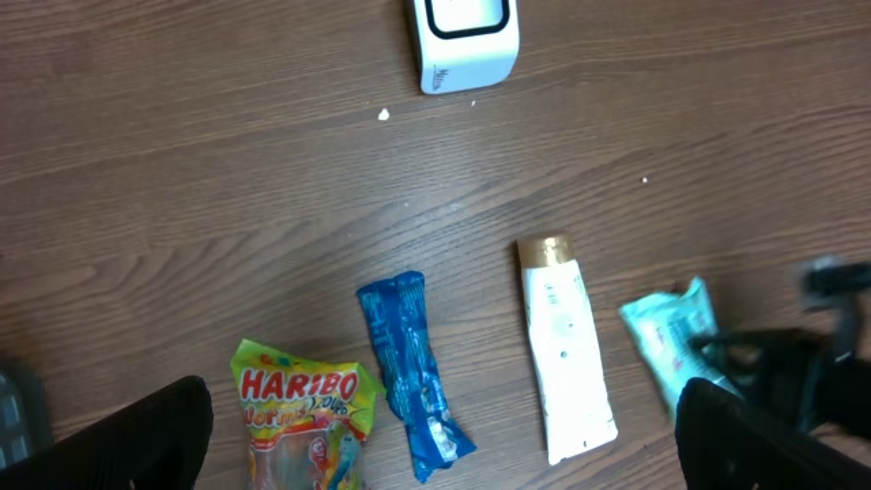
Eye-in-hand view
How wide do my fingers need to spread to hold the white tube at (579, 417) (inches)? 2.3 inches
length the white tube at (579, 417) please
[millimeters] 211 millimeters
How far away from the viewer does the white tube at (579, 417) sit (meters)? 0.411 meters
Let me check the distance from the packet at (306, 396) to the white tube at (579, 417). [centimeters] 24.7 centimeters
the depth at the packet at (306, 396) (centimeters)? 35.8 centimeters
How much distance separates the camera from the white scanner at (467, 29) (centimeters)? 37.4 centimeters
